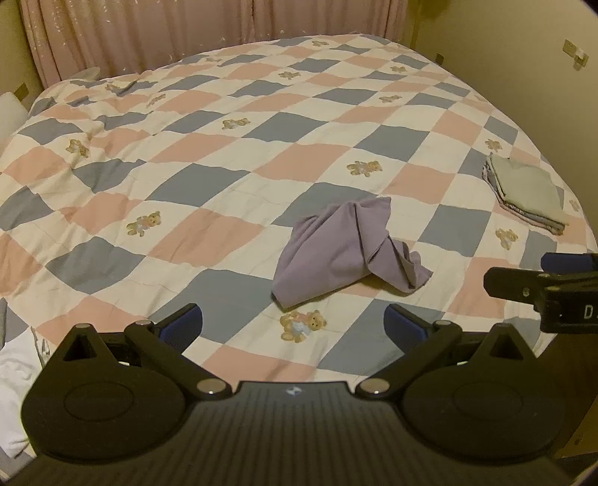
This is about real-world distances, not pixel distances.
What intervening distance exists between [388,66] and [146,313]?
120.4 cm

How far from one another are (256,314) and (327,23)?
195.7 cm

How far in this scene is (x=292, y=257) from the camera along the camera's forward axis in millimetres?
430

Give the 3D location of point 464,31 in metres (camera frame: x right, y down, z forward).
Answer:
(1.300, -1.582, 1.356)

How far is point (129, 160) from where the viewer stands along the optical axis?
606mm

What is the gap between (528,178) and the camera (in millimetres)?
545

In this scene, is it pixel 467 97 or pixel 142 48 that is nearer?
pixel 467 97

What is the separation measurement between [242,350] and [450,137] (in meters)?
0.723

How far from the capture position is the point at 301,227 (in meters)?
0.495

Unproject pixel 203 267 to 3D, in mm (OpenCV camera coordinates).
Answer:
(-152, 46, 452)

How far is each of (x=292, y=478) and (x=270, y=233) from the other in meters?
0.475

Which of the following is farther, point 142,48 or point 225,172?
point 142,48

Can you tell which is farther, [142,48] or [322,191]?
[142,48]

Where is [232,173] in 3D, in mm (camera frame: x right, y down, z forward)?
(-132, -141, 574)

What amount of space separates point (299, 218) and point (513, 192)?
0.540 meters

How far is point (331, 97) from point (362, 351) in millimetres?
728

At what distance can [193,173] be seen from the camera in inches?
22.37

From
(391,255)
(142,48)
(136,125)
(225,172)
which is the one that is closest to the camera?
(391,255)

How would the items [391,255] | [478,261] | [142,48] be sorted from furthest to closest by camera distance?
[142,48] > [478,261] > [391,255]

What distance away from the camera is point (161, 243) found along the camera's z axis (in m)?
0.475

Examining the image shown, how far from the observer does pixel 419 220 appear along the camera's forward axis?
0.508 meters

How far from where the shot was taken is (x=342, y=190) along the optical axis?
553 mm

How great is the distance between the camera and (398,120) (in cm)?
67.4
